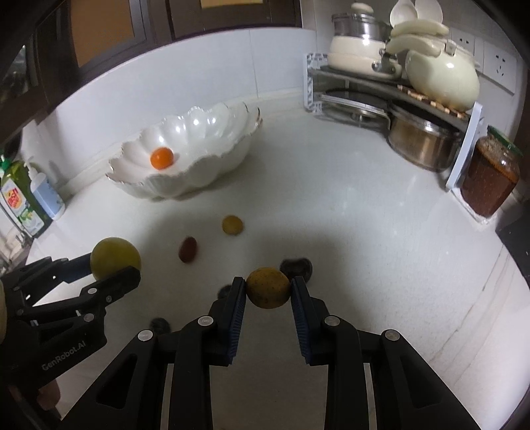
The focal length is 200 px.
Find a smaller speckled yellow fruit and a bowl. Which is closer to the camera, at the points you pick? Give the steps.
Smaller speckled yellow fruit: pixel (267, 285), depth ≈ 11.2 cm
Bowl: pixel (208, 142), depth ≈ 38.3 cm
Comparison: 11.2 < 38.3
Answer: smaller speckled yellow fruit
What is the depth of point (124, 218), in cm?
27.4
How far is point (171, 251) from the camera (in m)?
0.224
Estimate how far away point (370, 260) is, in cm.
19.3
